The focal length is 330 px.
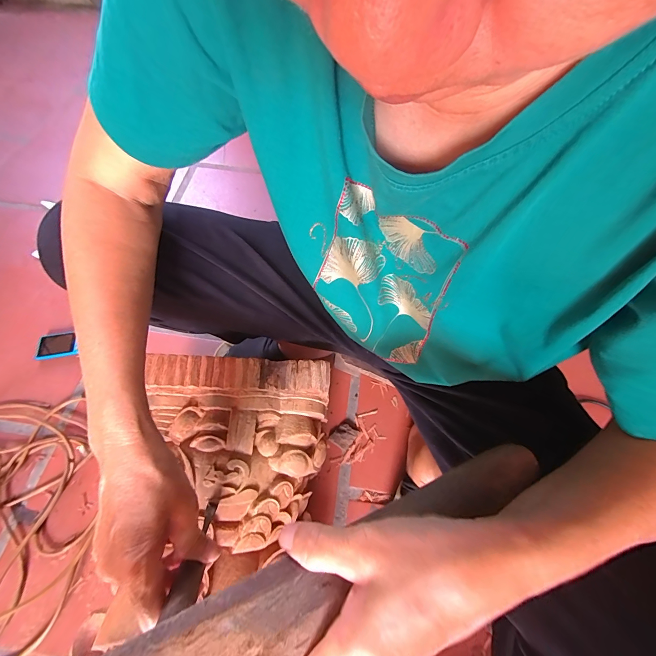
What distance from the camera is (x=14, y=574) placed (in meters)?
0.479

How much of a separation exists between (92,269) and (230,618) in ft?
0.824

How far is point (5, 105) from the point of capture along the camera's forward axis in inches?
43.16

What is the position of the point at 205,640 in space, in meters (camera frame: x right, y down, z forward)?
(-0.064, 0.163, 0.170)

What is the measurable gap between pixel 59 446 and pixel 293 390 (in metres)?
0.466

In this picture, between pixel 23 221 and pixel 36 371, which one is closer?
pixel 36 371

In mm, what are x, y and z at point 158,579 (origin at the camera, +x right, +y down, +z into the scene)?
(-116, 172, 223)

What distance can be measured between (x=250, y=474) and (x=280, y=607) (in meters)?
0.207

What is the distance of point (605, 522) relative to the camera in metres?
0.175

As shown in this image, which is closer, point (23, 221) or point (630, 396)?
point (630, 396)

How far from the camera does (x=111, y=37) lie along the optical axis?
0.198 metres

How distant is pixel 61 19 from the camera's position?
1.331 m

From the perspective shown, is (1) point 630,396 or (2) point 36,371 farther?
(2) point 36,371

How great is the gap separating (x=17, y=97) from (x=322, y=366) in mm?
1537

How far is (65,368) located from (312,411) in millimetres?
547

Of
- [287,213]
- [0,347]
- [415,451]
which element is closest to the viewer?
[287,213]

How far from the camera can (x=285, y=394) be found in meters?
0.412

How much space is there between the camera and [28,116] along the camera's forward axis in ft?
3.494

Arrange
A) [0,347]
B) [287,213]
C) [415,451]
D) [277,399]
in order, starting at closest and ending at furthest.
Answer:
[287,213]
[277,399]
[415,451]
[0,347]

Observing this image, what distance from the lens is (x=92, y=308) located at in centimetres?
24.8

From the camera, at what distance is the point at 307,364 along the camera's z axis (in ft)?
1.376

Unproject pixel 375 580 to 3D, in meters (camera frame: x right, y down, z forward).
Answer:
(0.024, 0.129, 0.166)

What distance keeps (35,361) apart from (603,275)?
2.836ft
